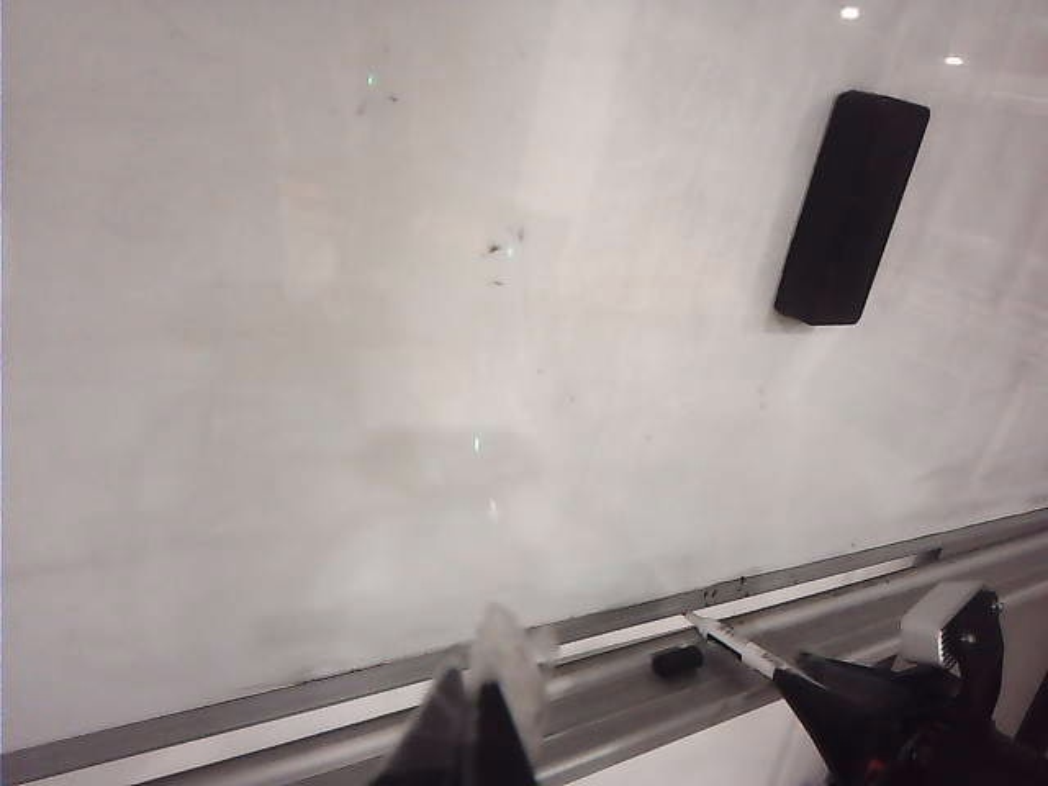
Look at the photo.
Input: Along its longest axis, how long is the black eraser located at <853, 205>?
1: 0.07 m
2: 0.12 m
3: 0.04 m
4: 0.21 m
Output: 2
Input: gripper aperture needed for the black eraser located at <853, 205>?
1: 0.20 m
2: 0.05 m
3: 0.11 m
Output: 2
Input: Need to know the nearer one: the whiteboard tray located at <623, 678> or the black eraser located at <853, 205>.
1: the black eraser
2: the whiteboard tray
Output: 1
